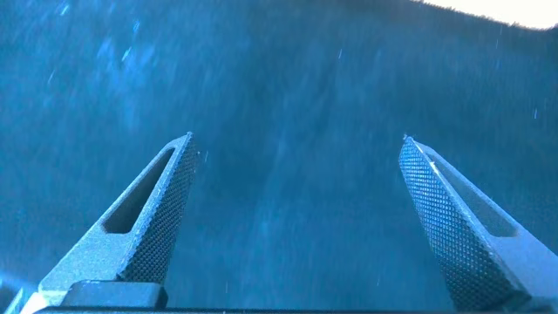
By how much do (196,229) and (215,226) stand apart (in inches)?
0.93

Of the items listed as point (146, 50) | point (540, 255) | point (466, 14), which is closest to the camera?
point (540, 255)

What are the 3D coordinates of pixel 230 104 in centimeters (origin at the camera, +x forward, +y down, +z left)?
(31.6, -6.2, 5.2)

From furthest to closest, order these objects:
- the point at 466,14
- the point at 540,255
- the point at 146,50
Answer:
the point at 146,50
the point at 466,14
the point at 540,255

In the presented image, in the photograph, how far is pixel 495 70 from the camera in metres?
0.27

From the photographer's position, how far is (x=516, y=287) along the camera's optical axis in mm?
67

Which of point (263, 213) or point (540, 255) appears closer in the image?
point (540, 255)

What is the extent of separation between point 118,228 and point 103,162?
0.30m

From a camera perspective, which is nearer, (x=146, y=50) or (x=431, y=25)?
(x=431, y=25)

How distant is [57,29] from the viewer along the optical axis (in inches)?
13.78

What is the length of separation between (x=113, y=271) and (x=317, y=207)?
0.24 metres

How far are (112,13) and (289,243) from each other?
13.47 inches

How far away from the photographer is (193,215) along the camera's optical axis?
0.32 metres

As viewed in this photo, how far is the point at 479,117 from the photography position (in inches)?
10.80

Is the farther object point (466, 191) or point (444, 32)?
point (444, 32)

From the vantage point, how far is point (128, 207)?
3.60 inches

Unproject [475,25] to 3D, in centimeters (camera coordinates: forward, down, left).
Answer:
(27.5, -13.2, -19.5)

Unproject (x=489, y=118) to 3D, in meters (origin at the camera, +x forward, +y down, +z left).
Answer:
(0.273, -0.041, -0.207)

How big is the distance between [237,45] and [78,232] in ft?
0.98

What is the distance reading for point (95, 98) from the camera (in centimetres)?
34.3

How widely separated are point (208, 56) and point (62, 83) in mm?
195

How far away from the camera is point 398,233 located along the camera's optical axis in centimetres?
28.7

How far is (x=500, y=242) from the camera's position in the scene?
7.8 centimetres
